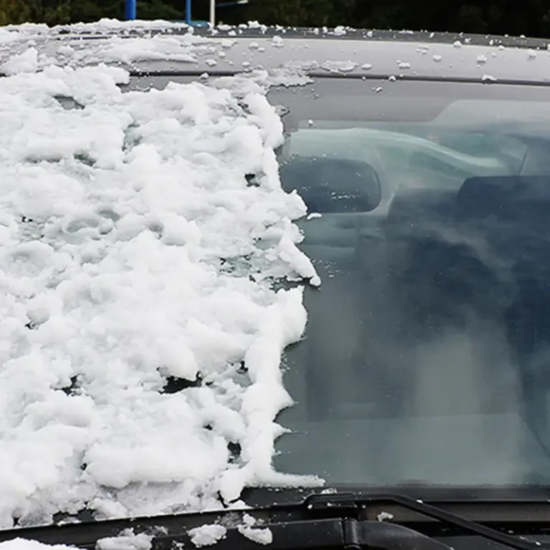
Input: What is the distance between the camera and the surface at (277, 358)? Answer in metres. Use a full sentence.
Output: By my estimate, the surface at (277, 358) is 2.41 meters from the camera.
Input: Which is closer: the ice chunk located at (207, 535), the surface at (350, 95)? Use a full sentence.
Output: Looking at the ice chunk located at (207, 535) and the surface at (350, 95), the camera sits closer to the ice chunk located at (207, 535).
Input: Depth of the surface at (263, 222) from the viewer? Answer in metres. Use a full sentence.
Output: Along the camera's viewing axis, the surface at (263, 222) is 2.68 meters out.
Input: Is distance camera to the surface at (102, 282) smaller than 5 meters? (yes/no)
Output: yes
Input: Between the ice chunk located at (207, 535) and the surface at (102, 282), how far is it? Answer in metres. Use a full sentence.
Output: From the surface at (102, 282) to the ice chunk located at (207, 535) it is 0.63 meters.
